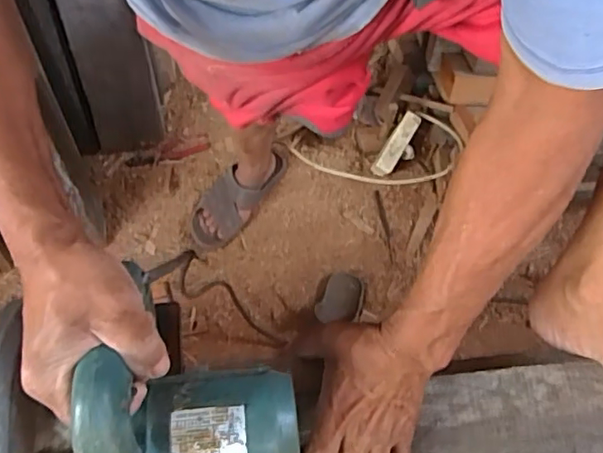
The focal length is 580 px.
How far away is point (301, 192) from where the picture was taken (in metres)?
1.364

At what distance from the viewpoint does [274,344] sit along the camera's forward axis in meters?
1.280

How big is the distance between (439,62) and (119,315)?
1126 millimetres

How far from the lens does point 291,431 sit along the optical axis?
1.390 ft

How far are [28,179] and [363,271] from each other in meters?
0.999

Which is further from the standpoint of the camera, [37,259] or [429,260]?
[429,260]

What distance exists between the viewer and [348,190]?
1.362 metres

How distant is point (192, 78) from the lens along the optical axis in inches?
30.53

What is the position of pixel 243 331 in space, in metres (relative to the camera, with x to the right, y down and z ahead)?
(-0.127, 0.228, 1.268)

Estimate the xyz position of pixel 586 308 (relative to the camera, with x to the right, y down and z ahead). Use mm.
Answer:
(251, 72, 514)

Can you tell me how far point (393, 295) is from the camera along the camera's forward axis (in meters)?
1.303

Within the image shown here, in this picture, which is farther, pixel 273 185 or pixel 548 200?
pixel 273 185

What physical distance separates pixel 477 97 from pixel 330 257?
0.464 meters

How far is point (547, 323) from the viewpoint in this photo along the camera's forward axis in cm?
56.6

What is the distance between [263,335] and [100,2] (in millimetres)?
763

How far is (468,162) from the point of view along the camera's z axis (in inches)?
16.11

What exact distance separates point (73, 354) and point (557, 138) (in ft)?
1.066

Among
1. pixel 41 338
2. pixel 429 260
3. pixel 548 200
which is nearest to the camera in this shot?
pixel 41 338

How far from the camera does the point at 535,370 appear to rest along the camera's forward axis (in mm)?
530

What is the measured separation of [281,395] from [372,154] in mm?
1015

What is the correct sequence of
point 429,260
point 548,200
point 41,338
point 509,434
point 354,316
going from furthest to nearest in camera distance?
point 354,316 > point 509,434 > point 429,260 > point 548,200 > point 41,338

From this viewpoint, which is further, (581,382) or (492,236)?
(581,382)

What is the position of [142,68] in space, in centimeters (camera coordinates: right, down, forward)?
(-34.1, -33.9, 125.3)
